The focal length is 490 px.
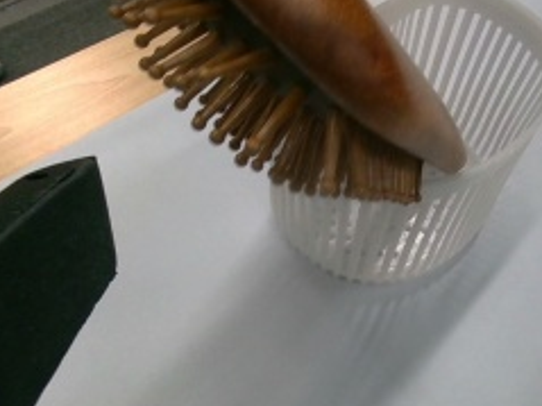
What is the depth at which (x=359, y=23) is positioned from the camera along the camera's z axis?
75 millimetres

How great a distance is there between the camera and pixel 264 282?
0.803 feet

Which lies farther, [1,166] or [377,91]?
[1,166]

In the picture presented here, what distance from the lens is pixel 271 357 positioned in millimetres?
222

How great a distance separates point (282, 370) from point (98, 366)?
0.081m

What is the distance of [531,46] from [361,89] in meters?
0.188

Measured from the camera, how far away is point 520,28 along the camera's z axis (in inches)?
8.86

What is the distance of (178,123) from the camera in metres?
0.310

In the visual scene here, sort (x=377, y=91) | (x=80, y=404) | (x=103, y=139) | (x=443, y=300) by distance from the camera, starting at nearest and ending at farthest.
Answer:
(x=377, y=91) → (x=80, y=404) → (x=443, y=300) → (x=103, y=139)

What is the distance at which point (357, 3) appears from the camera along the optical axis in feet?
0.252

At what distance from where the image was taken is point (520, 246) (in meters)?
0.254

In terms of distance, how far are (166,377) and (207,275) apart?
0.052 metres

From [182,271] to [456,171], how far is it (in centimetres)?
14.6

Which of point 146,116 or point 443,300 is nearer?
point 443,300

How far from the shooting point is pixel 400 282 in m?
0.242

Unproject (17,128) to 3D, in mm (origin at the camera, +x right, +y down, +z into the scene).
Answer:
(-164, -48, 338)

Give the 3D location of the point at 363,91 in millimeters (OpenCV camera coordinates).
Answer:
(15, -17, 77)

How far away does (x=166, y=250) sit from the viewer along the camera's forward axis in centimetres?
25.7

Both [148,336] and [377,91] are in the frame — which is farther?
[148,336]

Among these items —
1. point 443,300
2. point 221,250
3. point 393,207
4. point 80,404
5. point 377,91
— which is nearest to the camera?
point 377,91

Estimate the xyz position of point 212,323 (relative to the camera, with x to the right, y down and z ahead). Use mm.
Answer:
(-27, 57, 233)

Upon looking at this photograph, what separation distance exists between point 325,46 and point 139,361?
0.188 metres

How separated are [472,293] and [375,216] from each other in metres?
0.088
